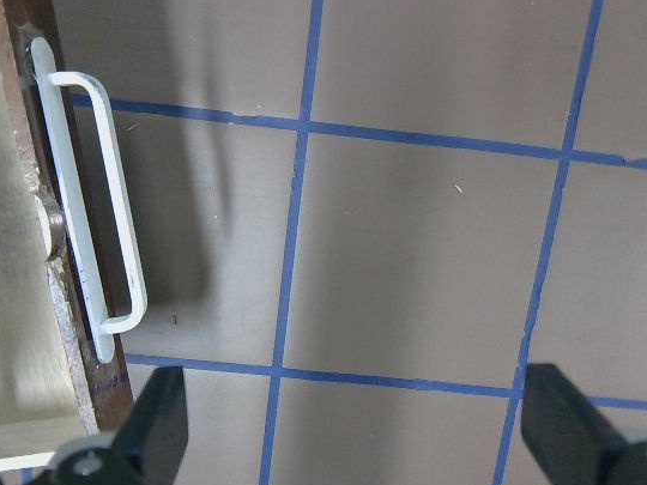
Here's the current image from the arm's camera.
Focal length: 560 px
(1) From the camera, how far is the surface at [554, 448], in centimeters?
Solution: 12.7cm
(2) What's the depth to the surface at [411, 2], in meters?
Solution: 0.471m
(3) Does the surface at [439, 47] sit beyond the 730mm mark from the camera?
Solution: no
